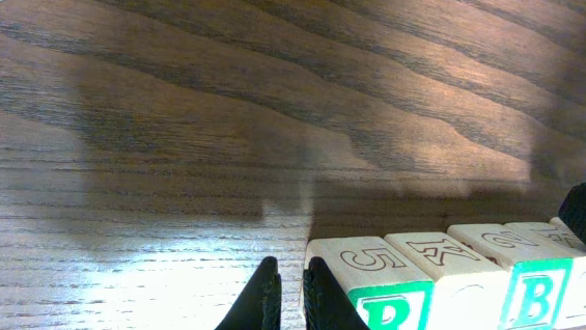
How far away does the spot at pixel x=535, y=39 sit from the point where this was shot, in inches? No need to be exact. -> 5
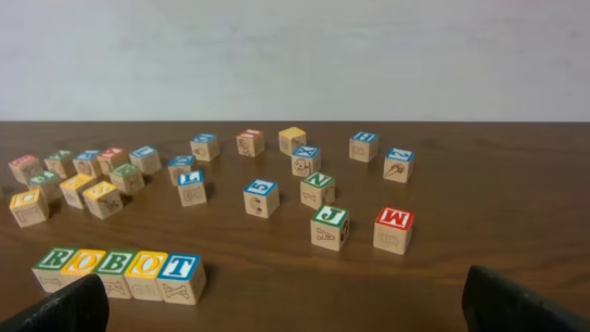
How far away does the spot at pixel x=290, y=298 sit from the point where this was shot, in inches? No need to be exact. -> 12
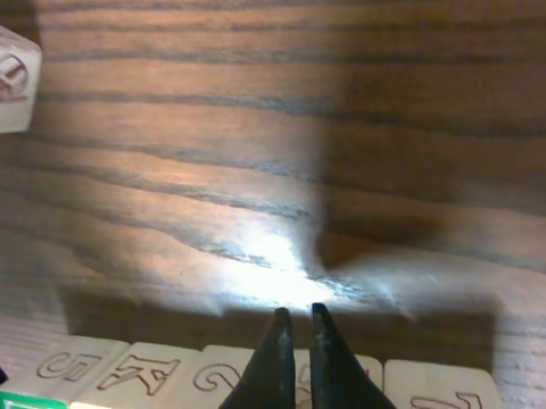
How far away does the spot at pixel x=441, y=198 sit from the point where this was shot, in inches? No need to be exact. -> 4
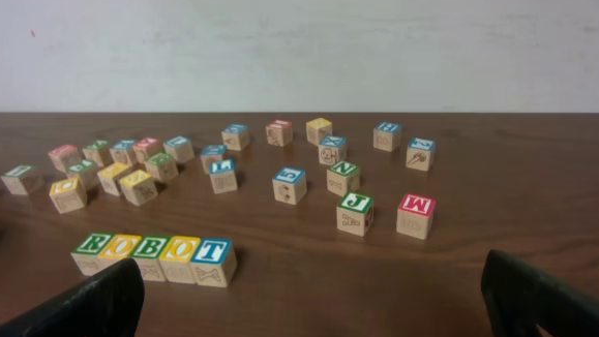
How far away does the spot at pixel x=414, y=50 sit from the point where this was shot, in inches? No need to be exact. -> 22
